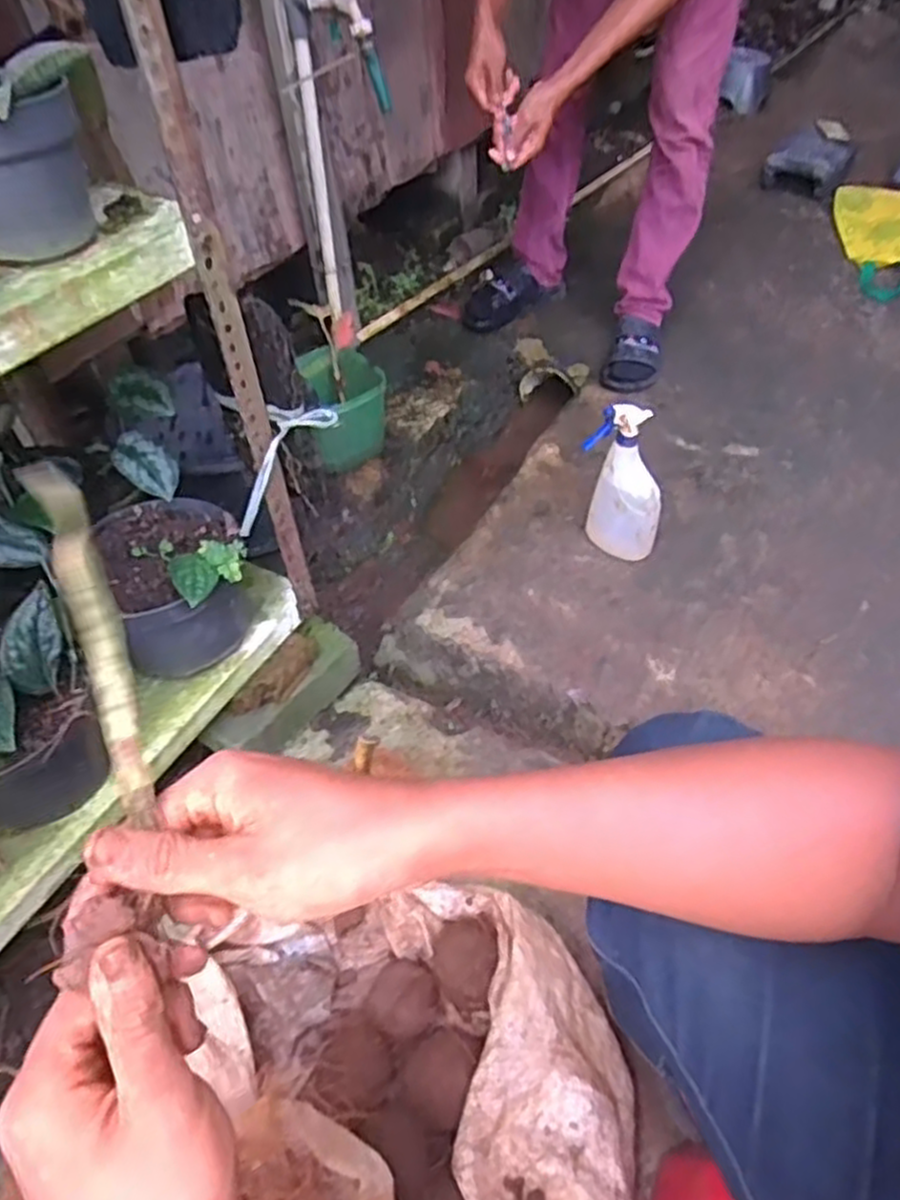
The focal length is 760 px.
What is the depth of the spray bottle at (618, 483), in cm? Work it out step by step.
Endpoints: (621, 403), (625, 561)
Real size ~ 24.6 cm
Apparent size = sqrt((625 - 621)**2 + (561 - 403)**2) = 158 px
Distance from the camera = focal length * real size / apparent size = 760 * 24.6 / 158 = 118.3 cm
